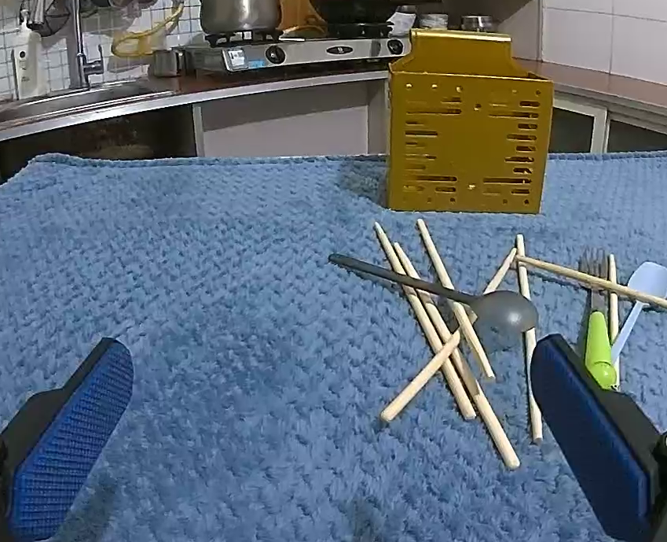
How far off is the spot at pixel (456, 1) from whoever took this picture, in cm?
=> 187.2
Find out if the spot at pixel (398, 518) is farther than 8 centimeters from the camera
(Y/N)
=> Y
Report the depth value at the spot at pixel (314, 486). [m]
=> 0.200
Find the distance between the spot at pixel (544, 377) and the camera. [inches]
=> 4.1
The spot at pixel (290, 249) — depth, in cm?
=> 38.8
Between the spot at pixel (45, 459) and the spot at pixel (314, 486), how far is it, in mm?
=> 148
